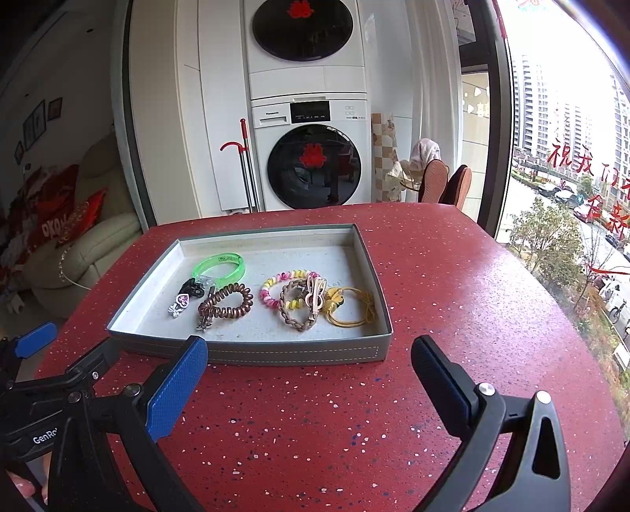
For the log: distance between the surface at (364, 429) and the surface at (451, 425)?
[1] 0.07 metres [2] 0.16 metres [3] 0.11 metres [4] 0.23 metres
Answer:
3
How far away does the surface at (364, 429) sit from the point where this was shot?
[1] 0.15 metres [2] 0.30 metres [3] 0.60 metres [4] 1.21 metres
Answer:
1
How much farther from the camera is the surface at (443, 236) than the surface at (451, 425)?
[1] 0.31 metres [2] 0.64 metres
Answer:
1
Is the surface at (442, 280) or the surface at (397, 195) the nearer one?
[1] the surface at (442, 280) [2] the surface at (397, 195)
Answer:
1
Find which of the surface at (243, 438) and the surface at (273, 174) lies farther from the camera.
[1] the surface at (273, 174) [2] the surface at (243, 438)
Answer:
1
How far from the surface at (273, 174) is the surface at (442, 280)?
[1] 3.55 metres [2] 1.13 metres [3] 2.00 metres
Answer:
2
